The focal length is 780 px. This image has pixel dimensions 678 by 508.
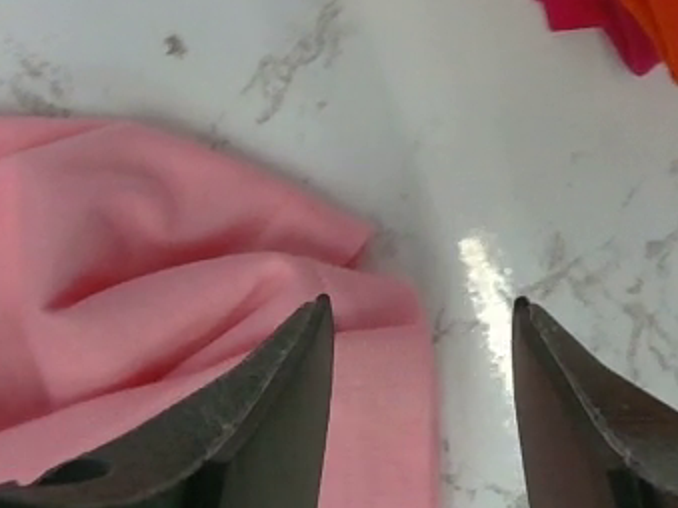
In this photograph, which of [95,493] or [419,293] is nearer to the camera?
[95,493]

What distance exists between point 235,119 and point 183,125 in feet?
0.047

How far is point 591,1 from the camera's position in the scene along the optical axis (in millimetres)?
200

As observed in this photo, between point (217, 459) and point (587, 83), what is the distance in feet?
0.553

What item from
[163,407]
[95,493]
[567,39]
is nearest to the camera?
[95,493]

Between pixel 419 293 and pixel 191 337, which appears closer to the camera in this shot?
pixel 191 337

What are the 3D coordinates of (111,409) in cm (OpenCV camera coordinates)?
(-5.3, 3.6, 19.3)

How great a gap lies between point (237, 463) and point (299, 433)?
3.4 centimetres

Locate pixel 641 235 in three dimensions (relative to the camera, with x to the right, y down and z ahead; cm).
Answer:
(8.6, -0.5, 21.5)

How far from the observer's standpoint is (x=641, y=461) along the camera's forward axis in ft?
0.246

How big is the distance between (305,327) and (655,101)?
0.135 meters

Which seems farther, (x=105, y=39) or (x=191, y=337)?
(x=105, y=39)

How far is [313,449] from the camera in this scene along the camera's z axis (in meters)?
0.127

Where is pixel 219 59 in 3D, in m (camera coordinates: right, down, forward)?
(-0.032, -0.053, 0.216)

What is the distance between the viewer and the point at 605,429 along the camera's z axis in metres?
0.085

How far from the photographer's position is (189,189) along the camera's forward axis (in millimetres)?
210

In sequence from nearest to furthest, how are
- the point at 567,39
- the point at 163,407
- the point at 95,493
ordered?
the point at 95,493, the point at 163,407, the point at 567,39

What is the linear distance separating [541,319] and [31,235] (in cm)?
13.2

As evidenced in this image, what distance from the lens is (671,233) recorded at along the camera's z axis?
214 millimetres

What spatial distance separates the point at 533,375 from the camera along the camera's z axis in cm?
12.0

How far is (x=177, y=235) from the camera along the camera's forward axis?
20.7 centimetres

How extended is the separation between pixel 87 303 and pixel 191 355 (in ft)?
0.091

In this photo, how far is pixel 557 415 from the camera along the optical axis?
9.8cm
